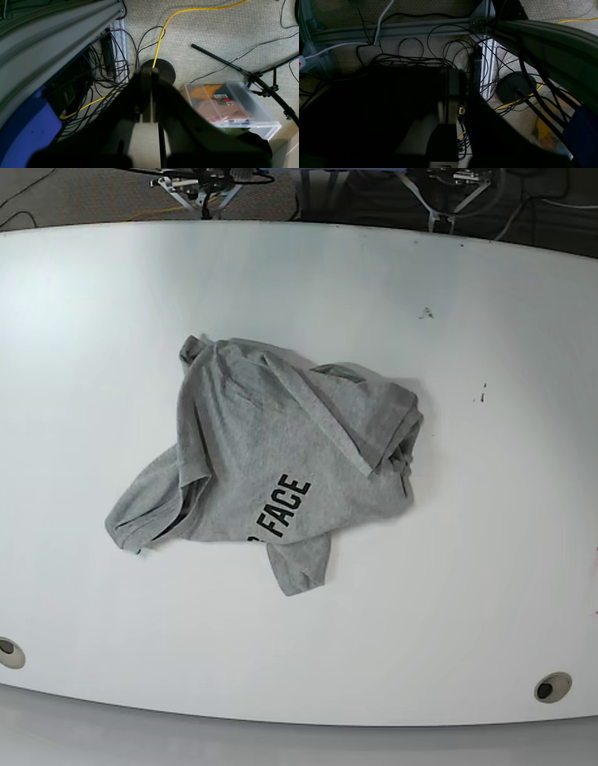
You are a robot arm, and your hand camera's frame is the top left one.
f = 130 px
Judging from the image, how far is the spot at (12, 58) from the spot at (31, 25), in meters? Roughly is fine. 0.05
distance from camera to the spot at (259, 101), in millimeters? 691
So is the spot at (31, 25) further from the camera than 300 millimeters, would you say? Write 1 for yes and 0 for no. 0
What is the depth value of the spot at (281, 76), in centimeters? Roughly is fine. 77
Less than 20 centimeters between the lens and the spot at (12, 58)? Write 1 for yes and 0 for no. 1
